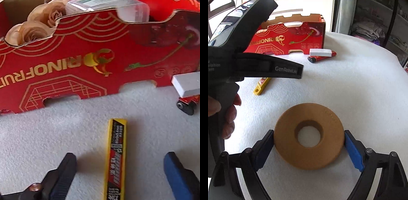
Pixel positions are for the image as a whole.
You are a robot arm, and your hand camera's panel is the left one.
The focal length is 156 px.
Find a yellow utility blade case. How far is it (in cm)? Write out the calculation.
Location: (115, 179)
Opposite edges: (105, 181), (125, 182)
Span in the image = sqrt((125 - 105)**2 + (182 - 181)**2) = 20 px
True span ~ 1.4 cm
Distance = focal length * true span / span in the image = 156 * 1.4 / 20 = 10.9 cm
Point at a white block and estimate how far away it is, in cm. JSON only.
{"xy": [196, 82], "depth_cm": 14.2}
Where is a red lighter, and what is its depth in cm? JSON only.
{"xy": [190, 100], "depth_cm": 14.2}
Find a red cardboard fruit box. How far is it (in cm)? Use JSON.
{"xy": [73, 75], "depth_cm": 12.4}
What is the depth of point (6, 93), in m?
0.118
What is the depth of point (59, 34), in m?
0.088
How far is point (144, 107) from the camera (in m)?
0.151
